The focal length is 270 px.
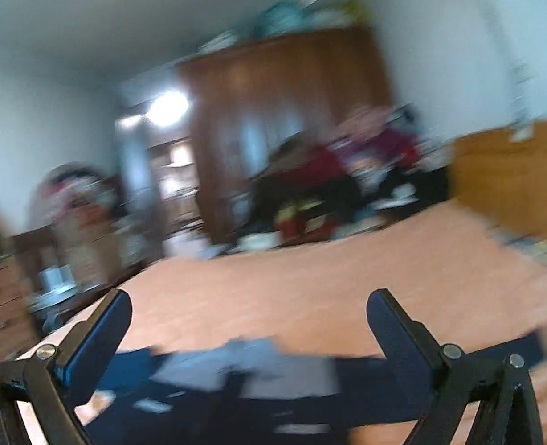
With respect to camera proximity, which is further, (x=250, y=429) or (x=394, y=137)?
(x=394, y=137)

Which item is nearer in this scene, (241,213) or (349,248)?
(349,248)

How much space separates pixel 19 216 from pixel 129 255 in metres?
1.104

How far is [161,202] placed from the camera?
291.0cm

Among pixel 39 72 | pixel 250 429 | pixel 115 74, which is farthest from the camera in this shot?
pixel 115 74

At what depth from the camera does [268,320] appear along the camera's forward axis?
0.778 meters

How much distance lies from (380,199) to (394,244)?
531mm

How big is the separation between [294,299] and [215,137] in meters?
1.954

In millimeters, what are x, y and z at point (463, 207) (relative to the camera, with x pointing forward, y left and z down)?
(1185, -1001, -76)

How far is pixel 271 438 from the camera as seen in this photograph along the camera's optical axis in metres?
0.358

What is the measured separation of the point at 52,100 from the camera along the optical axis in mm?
1717

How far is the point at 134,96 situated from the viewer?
8.834 ft

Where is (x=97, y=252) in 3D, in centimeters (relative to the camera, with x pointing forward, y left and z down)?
(183.1, 137.6, 24.0)

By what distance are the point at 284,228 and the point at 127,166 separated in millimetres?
1792

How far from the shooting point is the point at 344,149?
186.4 cm

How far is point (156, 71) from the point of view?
8.469 ft

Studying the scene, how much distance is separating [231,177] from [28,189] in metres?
1.783

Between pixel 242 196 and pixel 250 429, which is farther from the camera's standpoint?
pixel 242 196

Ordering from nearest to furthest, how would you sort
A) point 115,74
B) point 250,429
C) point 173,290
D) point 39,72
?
point 250,429, point 173,290, point 39,72, point 115,74

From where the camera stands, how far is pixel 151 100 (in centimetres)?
267.3

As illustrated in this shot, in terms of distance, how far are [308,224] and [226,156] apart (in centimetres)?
102.8

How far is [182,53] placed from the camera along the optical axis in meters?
2.478

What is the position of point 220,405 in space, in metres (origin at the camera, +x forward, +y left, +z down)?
(0.452, 0.096, 0.364)
